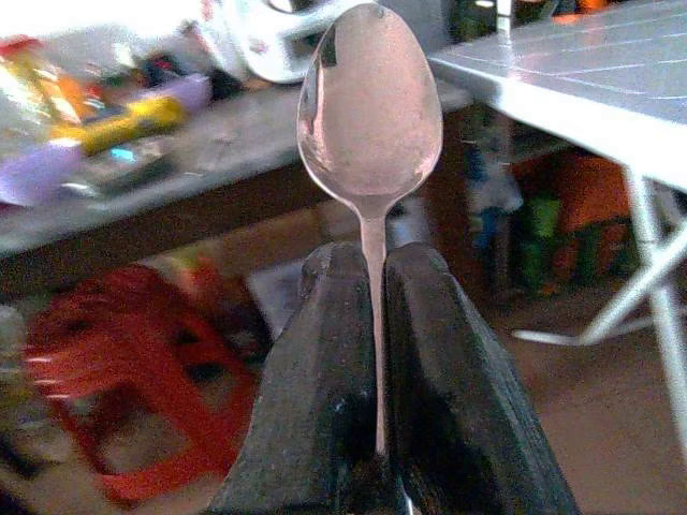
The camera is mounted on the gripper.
### Camera-to-metal spoon at 369,108 range in inches? A rough figure will do.
5

### From where the camera sits, does the surface at 385,73 lie nearer than the surface at 22,106? Reply YES or NO.
YES

### How far into the scene is the surface at 457,297, counting from the camera in inches? A rough figure will do.
3

